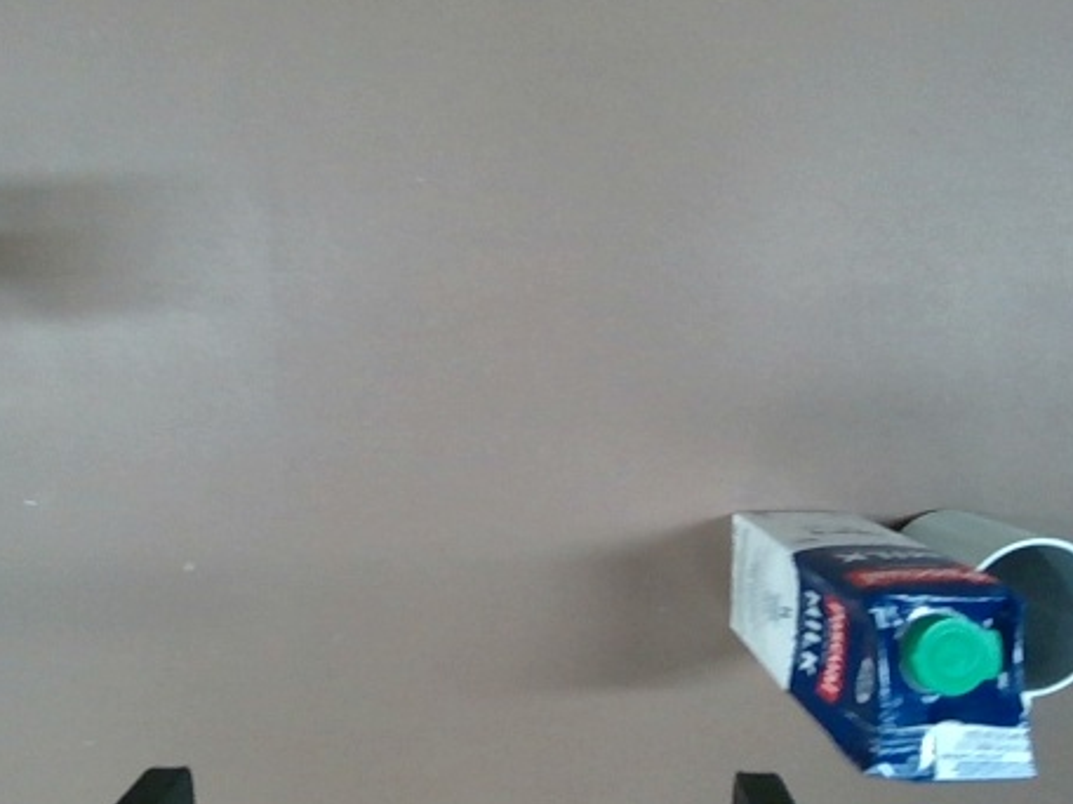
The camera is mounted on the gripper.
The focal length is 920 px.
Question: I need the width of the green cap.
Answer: 1.5 inches

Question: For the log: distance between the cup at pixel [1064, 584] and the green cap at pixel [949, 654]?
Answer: 7.5 inches

